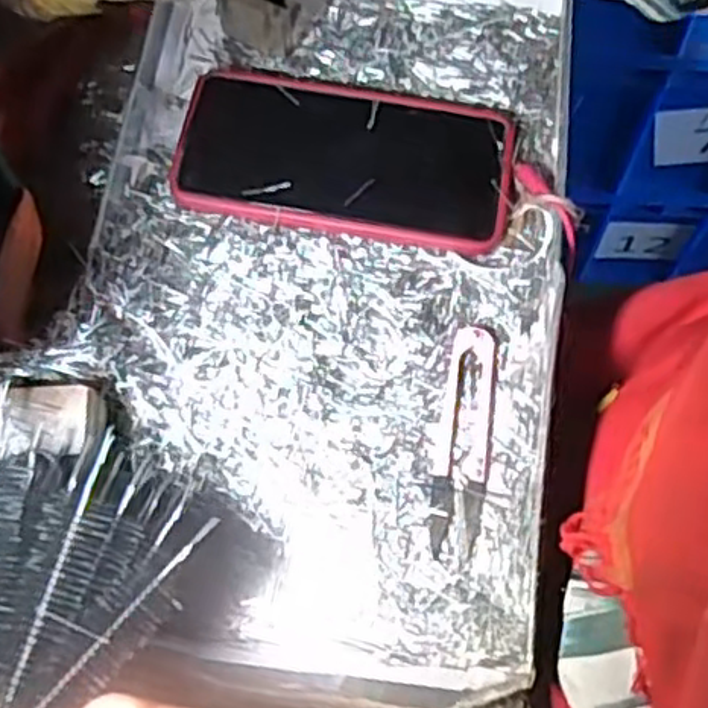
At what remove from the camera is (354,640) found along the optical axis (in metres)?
0.38

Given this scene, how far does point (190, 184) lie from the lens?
427 mm

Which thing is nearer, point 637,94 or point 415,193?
point 415,193

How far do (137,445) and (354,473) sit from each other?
94mm

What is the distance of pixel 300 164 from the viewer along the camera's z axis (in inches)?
16.97

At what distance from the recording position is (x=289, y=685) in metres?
0.36

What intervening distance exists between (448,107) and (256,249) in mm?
124

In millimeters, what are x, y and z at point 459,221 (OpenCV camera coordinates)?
(50, -63, 425)

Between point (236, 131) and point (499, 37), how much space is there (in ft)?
0.50

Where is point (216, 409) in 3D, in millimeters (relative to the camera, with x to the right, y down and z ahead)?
(-61, 24, 403)

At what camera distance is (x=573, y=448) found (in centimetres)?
47.1

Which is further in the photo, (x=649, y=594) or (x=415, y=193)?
(x=415, y=193)

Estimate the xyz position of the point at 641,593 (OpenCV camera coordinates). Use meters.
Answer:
(0.097, 0.081, 0.305)

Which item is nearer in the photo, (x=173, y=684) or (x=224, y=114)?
(x=173, y=684)

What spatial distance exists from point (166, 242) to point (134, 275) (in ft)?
0.07

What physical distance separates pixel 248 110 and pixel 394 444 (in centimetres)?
18.0

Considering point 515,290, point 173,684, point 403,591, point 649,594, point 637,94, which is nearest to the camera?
point 649,594

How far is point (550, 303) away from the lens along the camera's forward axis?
16.35 inches

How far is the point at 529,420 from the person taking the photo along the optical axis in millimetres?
406

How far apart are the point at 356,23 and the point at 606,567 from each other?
314 mm

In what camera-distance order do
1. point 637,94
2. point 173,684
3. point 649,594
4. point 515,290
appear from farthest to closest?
point 637,94, point 515,290, point 173,684, point 649,594

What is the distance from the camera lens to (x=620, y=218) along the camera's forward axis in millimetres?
991

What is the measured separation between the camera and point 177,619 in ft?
1.26
